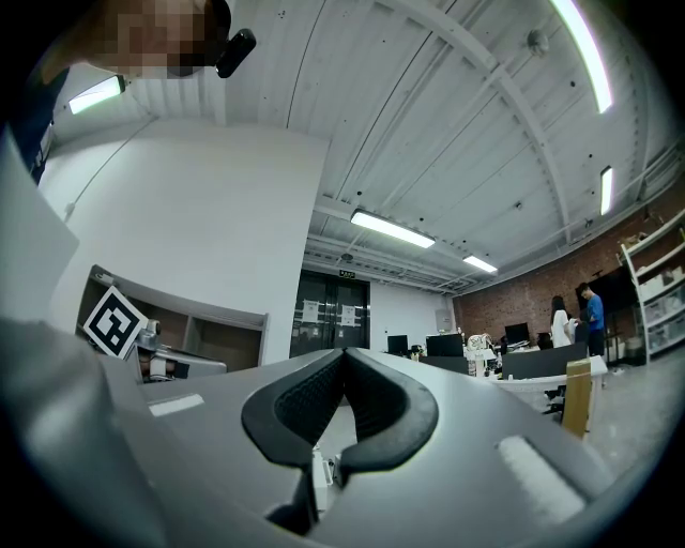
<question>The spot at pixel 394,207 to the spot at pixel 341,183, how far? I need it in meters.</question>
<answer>approximately 0.776 meters</answer>
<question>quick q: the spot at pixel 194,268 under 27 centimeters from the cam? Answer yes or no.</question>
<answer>no</answer>
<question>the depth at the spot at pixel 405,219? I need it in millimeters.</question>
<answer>approximately 2274 millimeters</answer>
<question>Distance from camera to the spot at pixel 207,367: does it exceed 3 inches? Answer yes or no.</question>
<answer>yes</answer>
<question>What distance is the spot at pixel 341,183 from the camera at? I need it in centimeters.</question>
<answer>approximately 177.4 centimeters</answer>
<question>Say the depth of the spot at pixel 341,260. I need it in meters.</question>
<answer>approximately 3.632 meters</answer>
